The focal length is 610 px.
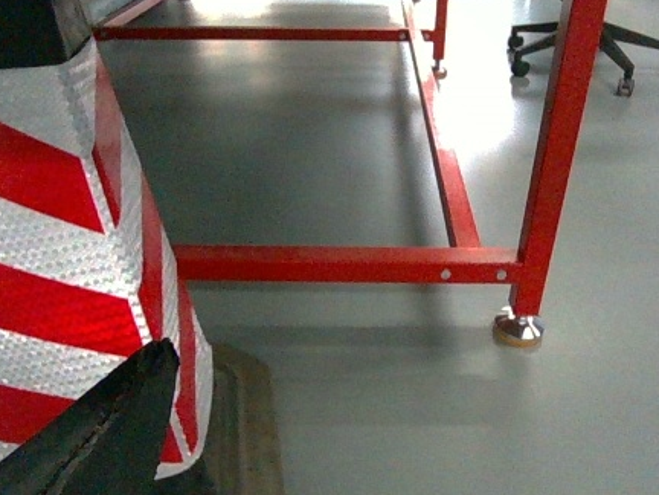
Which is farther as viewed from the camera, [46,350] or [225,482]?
[225,482]

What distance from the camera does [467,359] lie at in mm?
898

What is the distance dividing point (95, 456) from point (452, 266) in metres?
0.81

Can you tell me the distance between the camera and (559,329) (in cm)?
94.7

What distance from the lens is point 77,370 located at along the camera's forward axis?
0.56 meters

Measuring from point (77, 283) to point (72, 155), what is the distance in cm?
11.2

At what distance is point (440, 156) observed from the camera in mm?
1132

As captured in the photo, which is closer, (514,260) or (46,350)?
(46,350)

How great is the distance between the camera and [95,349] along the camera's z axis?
21.76 inches

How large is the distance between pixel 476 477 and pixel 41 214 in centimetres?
55.8

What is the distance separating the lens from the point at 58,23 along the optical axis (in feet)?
1.48

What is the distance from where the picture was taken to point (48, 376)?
0.56 meters

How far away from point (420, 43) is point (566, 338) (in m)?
1.17

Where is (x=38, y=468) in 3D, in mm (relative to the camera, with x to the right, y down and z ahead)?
(-33, 25, 71)

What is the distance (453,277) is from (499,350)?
145 millimetres

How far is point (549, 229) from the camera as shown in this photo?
32.09 inches

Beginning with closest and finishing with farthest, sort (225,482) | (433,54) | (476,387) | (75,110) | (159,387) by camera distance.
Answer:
(159,387) → (75,110) → (225,482) → (476,387) → (433,54)

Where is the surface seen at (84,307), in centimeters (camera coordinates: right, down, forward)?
(-20.8, 5.1, 53.5)

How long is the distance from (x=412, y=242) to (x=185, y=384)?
63.3cm

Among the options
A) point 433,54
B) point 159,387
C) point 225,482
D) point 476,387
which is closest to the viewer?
point 159,387

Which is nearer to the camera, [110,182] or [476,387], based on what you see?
[110,182]

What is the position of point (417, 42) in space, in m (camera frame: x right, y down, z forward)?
(0.266, -0.622, 1.815)

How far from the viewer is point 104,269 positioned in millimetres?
524
